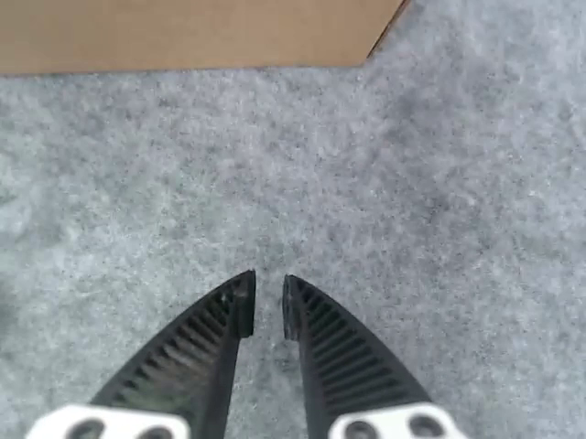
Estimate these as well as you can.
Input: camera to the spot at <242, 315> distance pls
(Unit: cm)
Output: Approx. 12.0 centimetres
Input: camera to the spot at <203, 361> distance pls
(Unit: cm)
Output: Approx. 9.6 centimetres
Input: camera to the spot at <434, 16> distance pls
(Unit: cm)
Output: Approx. 19.4 centimetres
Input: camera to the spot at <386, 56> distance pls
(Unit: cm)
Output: Approx. 19.0 centimetres
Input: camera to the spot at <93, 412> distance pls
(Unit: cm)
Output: Approx. 7.6 centimetres
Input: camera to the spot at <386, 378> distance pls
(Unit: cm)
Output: Approx. 9.1 centimetres
